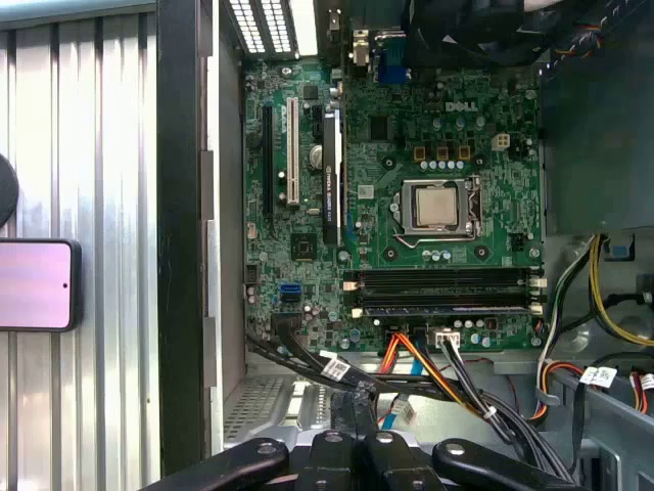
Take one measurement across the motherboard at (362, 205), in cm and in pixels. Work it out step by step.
Physical size ~ 24.9 cm
Edges: (245, 205), (541, 205)
Size in the image = 541 - 245 = 296 px
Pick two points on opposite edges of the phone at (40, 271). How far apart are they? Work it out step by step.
Physical size ~ 8.2 cm
Edges: (40, 239), (40, 330)
Size in the image = 330 - 239 = 91 px
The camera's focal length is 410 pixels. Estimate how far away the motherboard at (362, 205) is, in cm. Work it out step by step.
Distance from the camera = focal length * physical size / size in the image = 410 * 24.9 / 296 = 34.5 cm
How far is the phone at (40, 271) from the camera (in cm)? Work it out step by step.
Distance from the camera = focal length * physical size / size in the image = 410 * 8.2 / 91 = 36.9 cm
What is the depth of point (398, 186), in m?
0.339
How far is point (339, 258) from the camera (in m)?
0.341
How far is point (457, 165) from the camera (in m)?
0.337
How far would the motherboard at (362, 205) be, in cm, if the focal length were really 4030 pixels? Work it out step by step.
Distance from the camera = focal length * physical size / size in the image = 4030 * 24.9 / 296 = 339.0 cm
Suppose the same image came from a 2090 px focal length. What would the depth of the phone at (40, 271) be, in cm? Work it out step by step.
Distance from the camera = focal length * physical size / size in the image = 2090 * 8.2 / 91 = 188.3 cm
